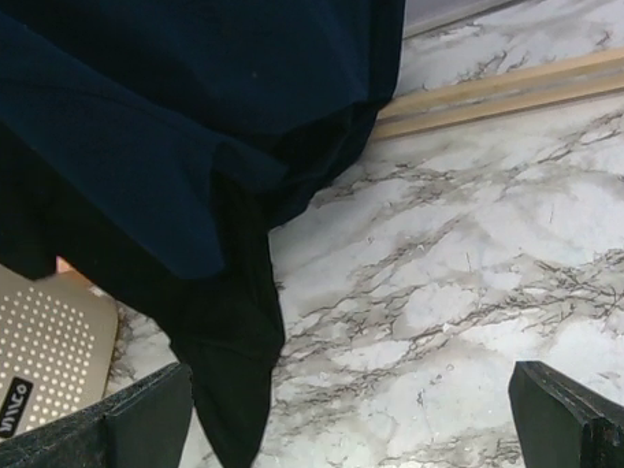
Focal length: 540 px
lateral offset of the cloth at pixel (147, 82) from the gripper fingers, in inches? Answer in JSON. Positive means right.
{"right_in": -5.5}

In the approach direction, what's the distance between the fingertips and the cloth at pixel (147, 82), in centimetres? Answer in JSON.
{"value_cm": 25.9}

